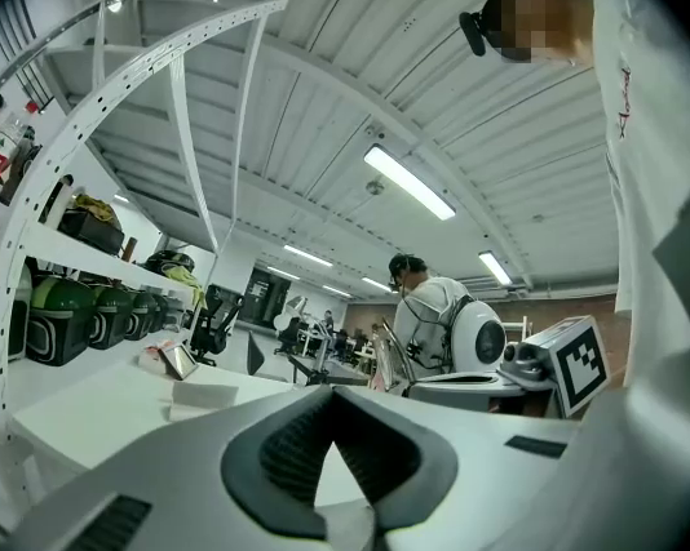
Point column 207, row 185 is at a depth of 1.3 m.
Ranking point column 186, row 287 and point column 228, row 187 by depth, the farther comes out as point column 228, row 187.
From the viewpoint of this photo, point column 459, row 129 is 1.4 m away.
